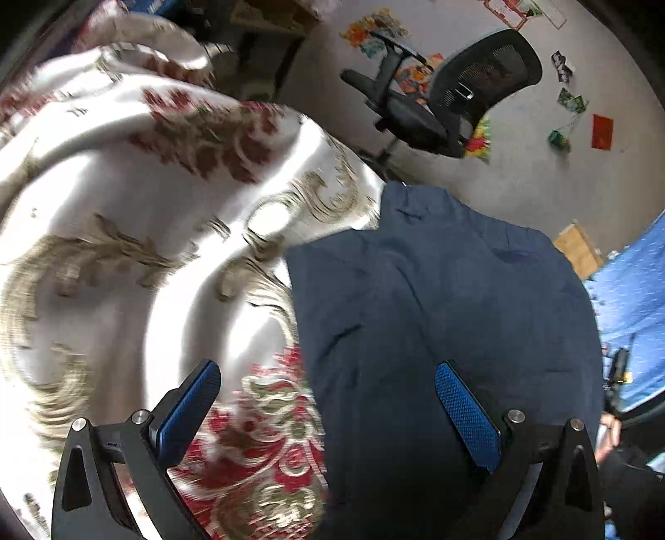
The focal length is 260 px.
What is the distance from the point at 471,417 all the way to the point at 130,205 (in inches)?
6.97

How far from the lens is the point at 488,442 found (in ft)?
0.19

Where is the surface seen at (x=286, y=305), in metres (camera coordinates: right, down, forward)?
(-0.027, 0.009, 0.160)

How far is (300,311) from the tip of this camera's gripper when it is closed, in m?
0.03

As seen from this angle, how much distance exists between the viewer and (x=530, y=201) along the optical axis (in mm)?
1575

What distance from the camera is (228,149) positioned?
16.8 centimetres

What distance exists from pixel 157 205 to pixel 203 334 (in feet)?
0.25

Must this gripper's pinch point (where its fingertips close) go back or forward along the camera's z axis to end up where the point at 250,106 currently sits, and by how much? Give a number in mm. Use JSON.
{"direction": "forward", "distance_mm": 35}

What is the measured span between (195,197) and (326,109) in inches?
63.45

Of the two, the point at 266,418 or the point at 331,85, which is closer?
the point at 266,418

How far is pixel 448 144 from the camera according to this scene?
701mm

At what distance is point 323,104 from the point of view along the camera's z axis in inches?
51.29

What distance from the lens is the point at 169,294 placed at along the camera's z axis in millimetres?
117

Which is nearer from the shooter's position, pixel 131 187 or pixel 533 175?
pixel 131 187

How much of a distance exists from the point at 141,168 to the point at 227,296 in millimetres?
92

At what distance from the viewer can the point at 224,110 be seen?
0.478 feet

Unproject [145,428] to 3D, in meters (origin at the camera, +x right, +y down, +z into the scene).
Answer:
(-0.056, 0.042, 0.054)

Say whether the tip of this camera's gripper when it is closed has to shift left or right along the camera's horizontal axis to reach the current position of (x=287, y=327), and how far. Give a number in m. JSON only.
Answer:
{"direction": "left", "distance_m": 0.025}

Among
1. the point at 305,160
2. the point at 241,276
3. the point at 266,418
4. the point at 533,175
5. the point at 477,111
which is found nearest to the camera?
the point at 266,418

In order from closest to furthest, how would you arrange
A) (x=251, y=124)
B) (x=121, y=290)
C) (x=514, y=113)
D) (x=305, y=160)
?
(x=121, y=290) → (x=251, y=124) → (x=305, y=160) → (x=514, y=113)

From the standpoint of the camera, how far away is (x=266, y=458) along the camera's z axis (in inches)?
4.12

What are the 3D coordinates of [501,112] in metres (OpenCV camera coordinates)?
(1.149, -1.187, 1.099)

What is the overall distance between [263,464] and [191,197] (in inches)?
6.38

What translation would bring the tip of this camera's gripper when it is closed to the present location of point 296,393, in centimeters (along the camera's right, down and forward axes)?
(-1.8, 2.3, 0.4)

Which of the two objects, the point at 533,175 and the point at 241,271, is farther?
the point at 533,175

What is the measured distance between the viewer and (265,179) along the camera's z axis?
0.647 ft

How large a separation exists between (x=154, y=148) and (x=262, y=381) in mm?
150
